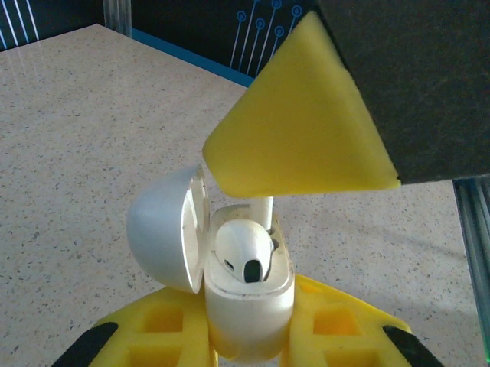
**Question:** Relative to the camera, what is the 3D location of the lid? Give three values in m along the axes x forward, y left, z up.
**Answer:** 0.058, 0.015, -0.008

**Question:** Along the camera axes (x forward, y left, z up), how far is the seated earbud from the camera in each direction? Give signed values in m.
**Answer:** 0.063, 0.000, -0.013

